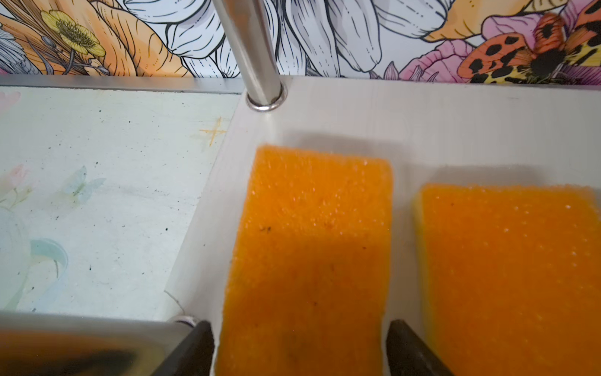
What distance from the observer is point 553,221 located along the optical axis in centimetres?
10.6

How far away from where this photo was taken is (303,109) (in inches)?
7.06

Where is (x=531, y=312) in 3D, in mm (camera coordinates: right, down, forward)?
(87, 44, 94)

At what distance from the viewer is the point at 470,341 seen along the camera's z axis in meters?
0.093

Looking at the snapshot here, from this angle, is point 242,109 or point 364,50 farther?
point 364,50

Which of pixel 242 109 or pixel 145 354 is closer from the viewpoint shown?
pixel 145 354

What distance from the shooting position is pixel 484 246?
0.345 feet

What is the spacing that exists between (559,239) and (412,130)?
86 mm

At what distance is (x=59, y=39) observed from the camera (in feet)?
1.066

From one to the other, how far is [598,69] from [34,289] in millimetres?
548

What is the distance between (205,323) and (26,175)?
0.337 m

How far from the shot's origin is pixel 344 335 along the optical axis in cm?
9.3

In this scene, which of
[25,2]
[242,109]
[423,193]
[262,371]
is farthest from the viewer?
[25,2]

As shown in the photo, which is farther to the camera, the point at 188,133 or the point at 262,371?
the point at 188,133

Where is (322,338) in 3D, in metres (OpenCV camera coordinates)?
(0.008, 0.052, 0.092)

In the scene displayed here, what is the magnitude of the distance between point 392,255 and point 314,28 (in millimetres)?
221

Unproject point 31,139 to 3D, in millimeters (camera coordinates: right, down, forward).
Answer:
(-326, -55, 303)

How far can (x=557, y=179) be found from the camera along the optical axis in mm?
135

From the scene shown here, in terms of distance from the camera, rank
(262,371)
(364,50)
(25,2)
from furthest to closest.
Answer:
(25,2)
(364,50)
(262,371)

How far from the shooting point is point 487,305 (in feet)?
0.318

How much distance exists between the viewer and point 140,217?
0.236m

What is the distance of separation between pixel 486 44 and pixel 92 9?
16.25 inches
